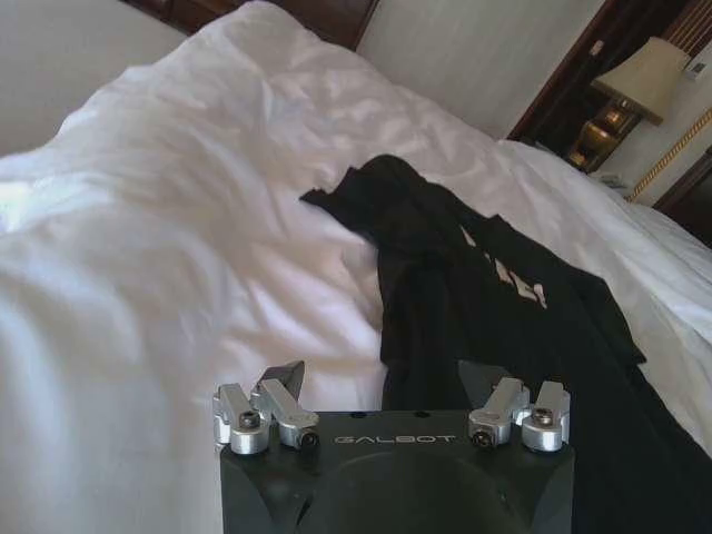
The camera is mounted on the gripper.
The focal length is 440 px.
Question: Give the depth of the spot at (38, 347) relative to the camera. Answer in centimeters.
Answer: 18.5 centimeters.

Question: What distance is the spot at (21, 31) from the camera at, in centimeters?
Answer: 85.1 centimeters.

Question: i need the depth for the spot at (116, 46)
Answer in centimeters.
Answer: 102.1 centimeters.

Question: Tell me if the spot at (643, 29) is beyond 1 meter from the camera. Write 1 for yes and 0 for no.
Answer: 1

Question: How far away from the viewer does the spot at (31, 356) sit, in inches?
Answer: 7.1 inches.

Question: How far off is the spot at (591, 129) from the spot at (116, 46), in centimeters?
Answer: 237.4 centimeters.

